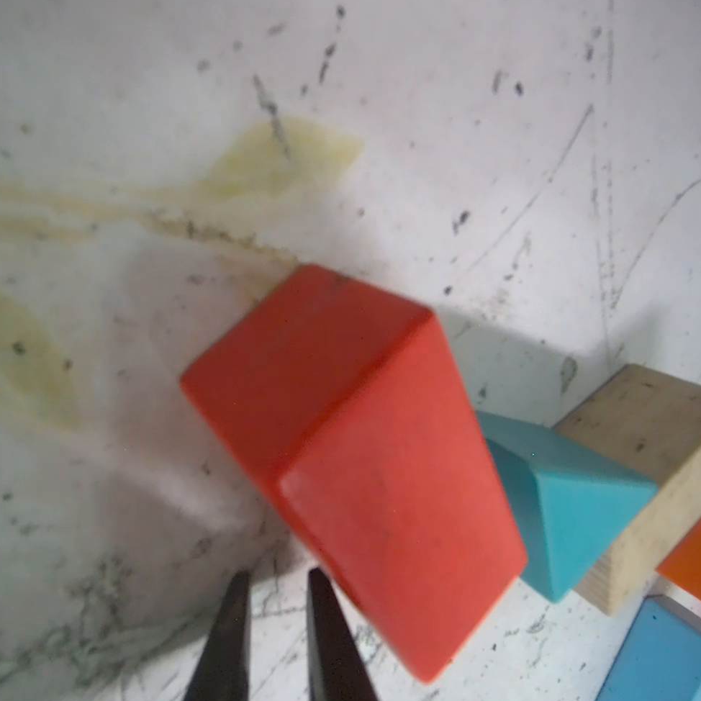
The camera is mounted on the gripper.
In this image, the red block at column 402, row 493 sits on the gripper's right.
